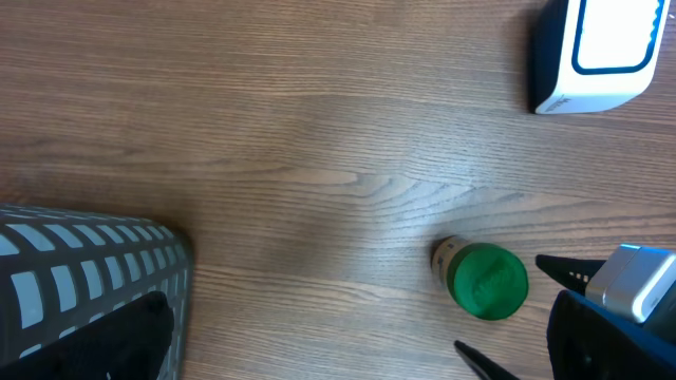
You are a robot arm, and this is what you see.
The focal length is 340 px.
Input: Distance from the end of the fingers to the grey basket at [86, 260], please.
a) 28.7 cm b) 11.5 cm c) 18.2 cm
Output: c) 18.2 cm
Input: Estimate how much forward motion is left before the fingertips draw level with the white barcode scanner at [597, 36].
a) 58.1 cm b) 125.3 cm c) 27.0 cm d) 12.5 cm
Output: c) 27.0 cm
Input: How far left/right must the TCP travel to sit in line with the white barcode scanner at [597, 36]?
a) 23.5 cm to the right b) 23.5 cm to the left
Output: a) 23.5 cm to the right
